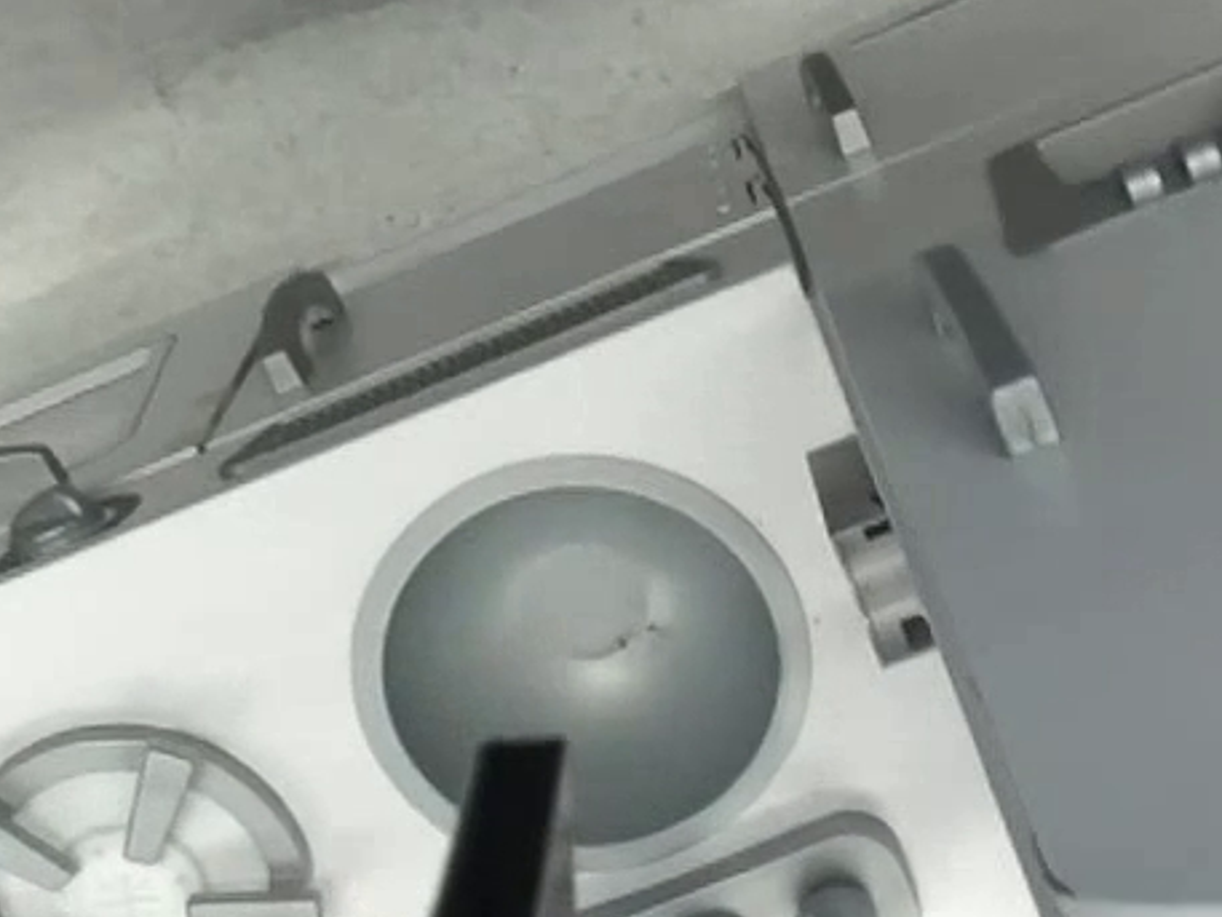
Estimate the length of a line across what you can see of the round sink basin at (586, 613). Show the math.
Real span: about 16.3 cm
Edge pixels: (370, 595), (800, 717)
Span in pixels = sqrt((800 - 370)^2 + (717 - 595)^2) = 447 px
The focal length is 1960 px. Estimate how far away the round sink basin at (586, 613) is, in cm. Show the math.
Distance = focal length * real span / span in pixels = 1960 * 16.3 / 447 = 71.5 cm
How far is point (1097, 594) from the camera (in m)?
0.378
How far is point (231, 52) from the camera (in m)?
1.063
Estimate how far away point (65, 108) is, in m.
1.067
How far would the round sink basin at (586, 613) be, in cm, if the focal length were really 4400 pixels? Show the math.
Distance = focal length * real span / span in pixels = 4400 * 16.3 / 447 = 160.4 cm
